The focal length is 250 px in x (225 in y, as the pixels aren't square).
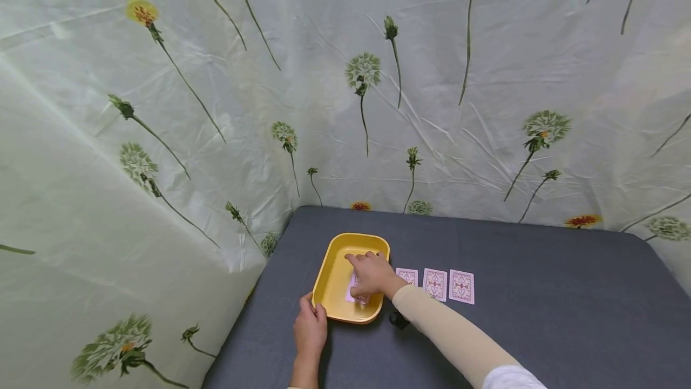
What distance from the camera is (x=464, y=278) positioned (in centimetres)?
63.8

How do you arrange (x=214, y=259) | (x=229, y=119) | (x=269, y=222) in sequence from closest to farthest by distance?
(x=214, y=259) < (x=229, y=119) < (x=269, y=222)

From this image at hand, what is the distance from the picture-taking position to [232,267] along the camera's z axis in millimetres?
556

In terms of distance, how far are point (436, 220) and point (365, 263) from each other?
0.35 m

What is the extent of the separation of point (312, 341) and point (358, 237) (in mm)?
288

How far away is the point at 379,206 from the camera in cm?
83.5

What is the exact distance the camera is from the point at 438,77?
51.4 cm

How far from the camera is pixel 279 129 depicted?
2.261 feet

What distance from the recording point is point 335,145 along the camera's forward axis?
2.277 ft

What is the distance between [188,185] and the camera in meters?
0.50

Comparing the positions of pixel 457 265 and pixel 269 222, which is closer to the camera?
pixel 457 265

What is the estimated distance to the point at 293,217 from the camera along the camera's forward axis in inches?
34.99

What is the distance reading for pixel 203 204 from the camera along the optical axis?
1.731 ft

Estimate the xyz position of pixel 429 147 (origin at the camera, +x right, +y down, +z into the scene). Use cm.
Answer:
(20.1, -13.0, 63.3)

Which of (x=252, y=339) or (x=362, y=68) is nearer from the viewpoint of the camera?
(x=362, y=68)

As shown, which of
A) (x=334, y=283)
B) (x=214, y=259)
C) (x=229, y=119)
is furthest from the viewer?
(x=334, y=283)

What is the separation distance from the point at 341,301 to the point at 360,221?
0.29 meters

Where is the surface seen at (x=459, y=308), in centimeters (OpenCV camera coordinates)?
(26.0, 29.7, 59.3)

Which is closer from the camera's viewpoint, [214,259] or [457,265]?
[214,259]

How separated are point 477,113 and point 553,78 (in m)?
0.14

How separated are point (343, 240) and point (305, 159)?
283mm

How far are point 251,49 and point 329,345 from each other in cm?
72.7

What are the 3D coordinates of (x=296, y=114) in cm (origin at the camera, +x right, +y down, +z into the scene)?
(-13.1, -22.2, 63.1)
